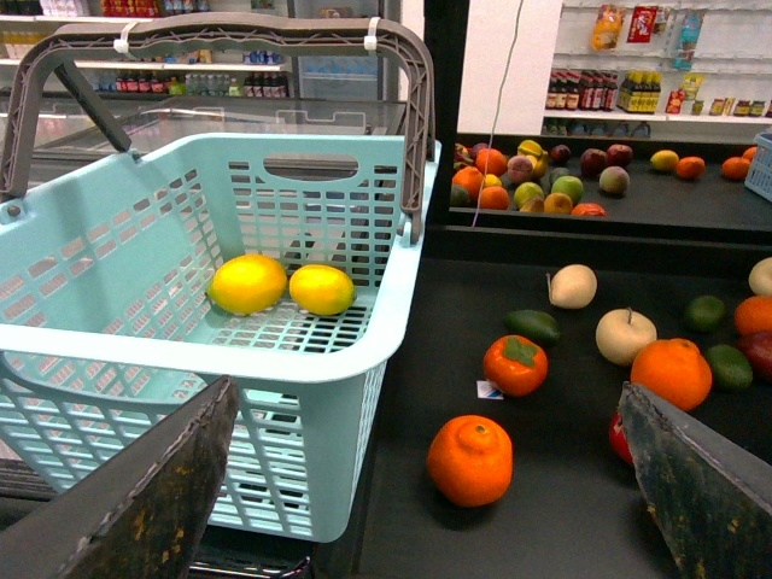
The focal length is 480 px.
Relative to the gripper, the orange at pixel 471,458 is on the right.
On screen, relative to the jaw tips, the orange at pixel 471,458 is lower.
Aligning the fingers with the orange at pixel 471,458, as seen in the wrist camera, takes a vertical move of 32 cm down.
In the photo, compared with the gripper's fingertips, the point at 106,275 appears higher.
